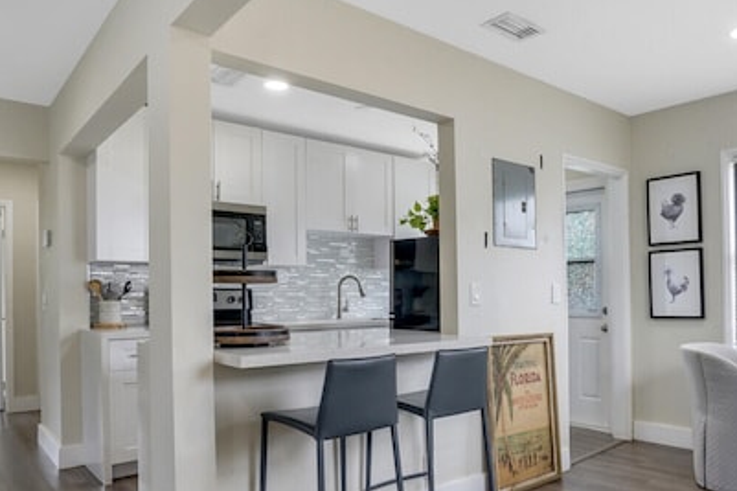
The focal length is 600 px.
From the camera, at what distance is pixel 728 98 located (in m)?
4.01

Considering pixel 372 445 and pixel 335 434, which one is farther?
pixel 372 445

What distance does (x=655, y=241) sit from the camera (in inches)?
171

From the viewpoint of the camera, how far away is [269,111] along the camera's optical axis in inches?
182

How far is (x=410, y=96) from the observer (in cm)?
319

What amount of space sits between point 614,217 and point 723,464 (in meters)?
2.05

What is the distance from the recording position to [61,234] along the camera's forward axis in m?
4.50

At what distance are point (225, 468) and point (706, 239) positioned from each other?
11.5ft

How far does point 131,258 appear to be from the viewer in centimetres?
461

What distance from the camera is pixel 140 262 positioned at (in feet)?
15.5

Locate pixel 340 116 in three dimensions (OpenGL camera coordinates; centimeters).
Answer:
(-18, 94, -465)

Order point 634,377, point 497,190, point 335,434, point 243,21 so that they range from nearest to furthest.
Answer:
1. point 335,434
2. point 243,21
3. point 497,190
4. point 634,377

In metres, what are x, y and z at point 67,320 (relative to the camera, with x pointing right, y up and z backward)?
(-2.06, -0.54, -4.50)

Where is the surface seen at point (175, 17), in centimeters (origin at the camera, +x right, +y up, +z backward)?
(-68, 82, -239)

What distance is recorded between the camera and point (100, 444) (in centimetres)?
401

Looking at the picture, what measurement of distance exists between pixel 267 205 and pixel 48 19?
1884mm

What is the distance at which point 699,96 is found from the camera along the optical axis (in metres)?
4.09

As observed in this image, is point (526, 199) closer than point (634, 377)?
Yes

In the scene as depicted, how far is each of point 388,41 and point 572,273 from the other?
2.85 m

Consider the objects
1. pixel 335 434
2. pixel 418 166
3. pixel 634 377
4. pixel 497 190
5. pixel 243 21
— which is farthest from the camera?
pixel 418 166

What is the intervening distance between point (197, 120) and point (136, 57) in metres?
0.58

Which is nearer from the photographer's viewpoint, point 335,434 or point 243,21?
point 335,434

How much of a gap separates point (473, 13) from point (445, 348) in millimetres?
1655
